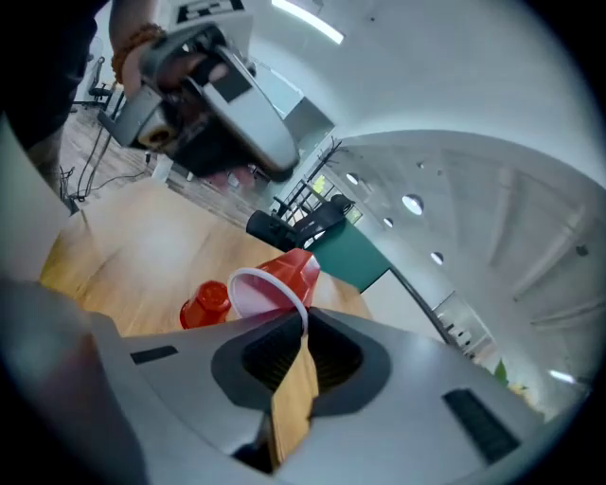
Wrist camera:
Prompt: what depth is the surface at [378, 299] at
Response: Maybe 0.63 meters.

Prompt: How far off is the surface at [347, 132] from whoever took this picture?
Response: About 2.30 meters from the camera.

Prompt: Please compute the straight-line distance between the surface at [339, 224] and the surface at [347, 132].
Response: It's about 2.28 meters.

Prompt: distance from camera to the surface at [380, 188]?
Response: It's roughly 4.84 meters from the lens.

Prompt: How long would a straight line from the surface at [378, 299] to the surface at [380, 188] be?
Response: My estimate is 5.35 meters.

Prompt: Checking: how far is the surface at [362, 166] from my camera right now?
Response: 4.63 meters or so.

